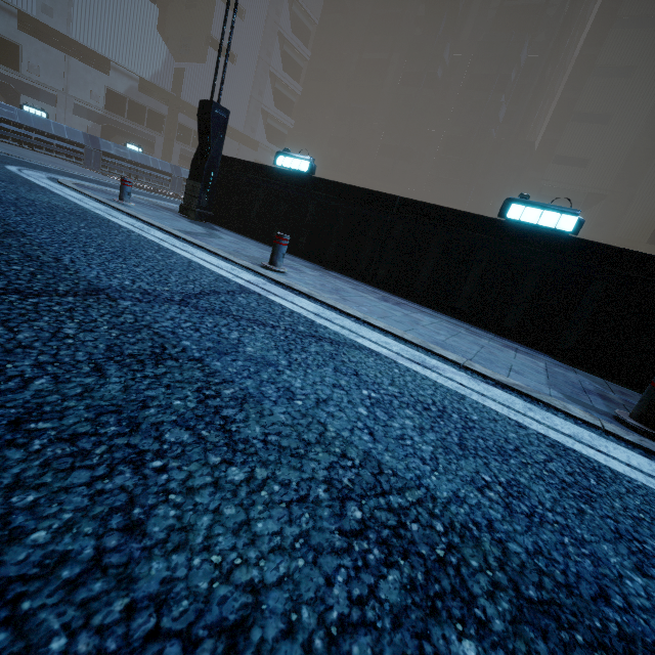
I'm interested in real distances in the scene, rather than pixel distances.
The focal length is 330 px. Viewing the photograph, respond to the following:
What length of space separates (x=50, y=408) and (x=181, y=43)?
2796 inches

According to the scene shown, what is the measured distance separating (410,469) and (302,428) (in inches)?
21.1

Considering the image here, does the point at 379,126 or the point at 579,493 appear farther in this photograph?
the point at 379,126

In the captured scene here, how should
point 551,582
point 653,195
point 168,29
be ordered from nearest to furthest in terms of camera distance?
point 551,582, point 653,195, point 168,29

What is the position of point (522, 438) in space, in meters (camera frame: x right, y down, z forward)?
(1.30, 0.74, 2.19)

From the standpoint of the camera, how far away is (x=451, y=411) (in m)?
2.25

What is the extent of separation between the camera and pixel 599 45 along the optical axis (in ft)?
161

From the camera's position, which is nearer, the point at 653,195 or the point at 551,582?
the point at 551,582

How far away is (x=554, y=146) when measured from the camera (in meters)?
53.1

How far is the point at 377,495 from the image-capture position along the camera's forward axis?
129 cm

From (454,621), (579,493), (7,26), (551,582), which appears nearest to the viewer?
(454,621)

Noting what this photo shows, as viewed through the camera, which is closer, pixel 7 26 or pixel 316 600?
pixel 316 600

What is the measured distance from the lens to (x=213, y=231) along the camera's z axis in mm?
8094

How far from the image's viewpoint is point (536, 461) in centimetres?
195

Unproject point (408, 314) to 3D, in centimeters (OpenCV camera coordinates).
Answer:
(133, -21, 536)

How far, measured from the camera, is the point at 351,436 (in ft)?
5.30

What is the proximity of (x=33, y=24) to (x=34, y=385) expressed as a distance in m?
56.9

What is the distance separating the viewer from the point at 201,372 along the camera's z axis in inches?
69.3

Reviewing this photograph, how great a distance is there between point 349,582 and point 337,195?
7976 millimetres

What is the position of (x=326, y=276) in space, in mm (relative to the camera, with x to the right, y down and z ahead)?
(-10, -1028, 6648)

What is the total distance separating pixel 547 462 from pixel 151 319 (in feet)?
8.72

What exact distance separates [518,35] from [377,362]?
6992cm

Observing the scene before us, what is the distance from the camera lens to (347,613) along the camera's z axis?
855 millimetres
